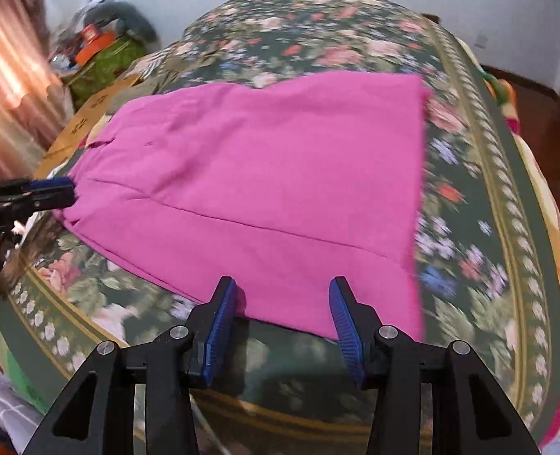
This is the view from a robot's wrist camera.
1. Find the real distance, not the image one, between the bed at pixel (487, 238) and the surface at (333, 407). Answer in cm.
15.4 cm
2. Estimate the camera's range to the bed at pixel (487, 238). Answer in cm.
13.8 cm
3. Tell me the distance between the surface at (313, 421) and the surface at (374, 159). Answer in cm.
16.7 cm
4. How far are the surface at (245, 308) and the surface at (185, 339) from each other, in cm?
4.4 cm
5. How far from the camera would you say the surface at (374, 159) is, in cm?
17.1 cm
